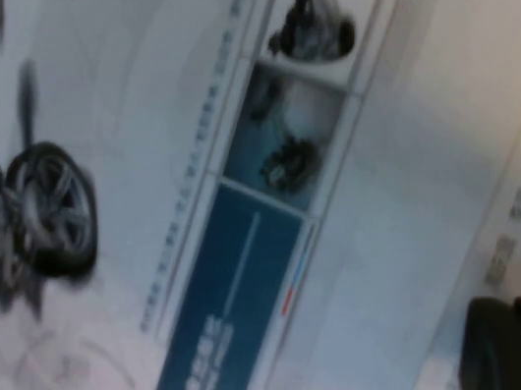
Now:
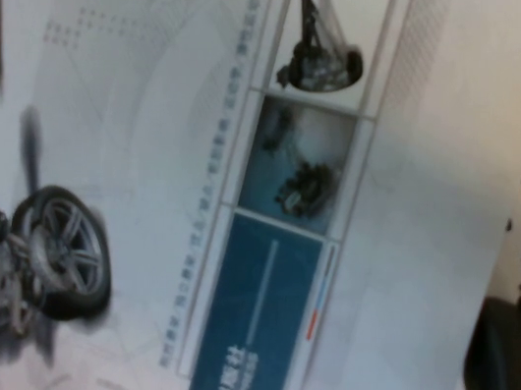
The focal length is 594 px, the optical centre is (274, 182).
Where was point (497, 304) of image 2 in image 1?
on the gripper
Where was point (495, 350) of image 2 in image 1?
on the gripper
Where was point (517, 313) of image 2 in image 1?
on the gripper
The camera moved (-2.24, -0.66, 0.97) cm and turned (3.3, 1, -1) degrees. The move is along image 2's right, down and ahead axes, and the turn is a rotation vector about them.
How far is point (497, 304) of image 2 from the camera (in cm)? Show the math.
Same point in image 1: it moves with the camera, so can't triangulate
Depth ≈ 11.2 cm
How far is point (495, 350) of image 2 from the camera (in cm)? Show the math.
Same point in image 1: it moves with the camera, so can't triangulate
Depth ≈ 9.9 cm
